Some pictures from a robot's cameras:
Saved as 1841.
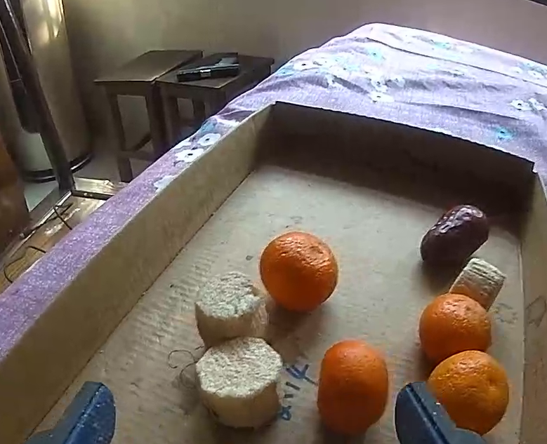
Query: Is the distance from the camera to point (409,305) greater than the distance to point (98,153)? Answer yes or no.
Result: No
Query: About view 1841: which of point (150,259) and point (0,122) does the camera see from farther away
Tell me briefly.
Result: Looks like point (0,122).
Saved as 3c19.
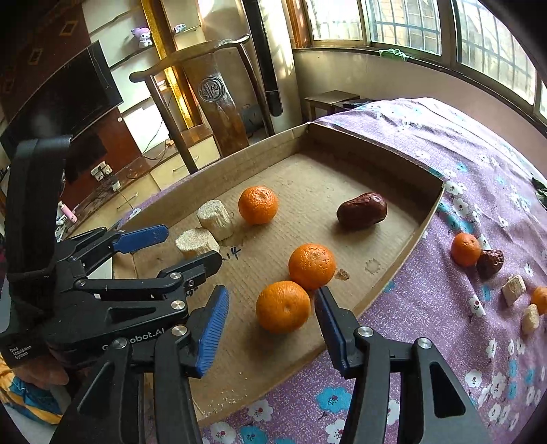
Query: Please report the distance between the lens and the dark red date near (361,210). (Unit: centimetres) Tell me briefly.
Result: That's 17.0 cm.
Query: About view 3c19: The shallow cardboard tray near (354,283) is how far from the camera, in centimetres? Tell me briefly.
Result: Close to 15.7 cm.
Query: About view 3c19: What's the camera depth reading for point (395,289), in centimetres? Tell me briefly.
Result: Roughly 14.8 cm.
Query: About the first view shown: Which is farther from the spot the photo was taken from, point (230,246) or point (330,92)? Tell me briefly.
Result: Point (330,92) sits farther back.
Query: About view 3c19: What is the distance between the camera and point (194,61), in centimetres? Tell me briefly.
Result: Around 49.8 cm.
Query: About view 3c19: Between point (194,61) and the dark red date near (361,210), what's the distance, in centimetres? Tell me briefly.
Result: About 74.0 cm, straight-line.
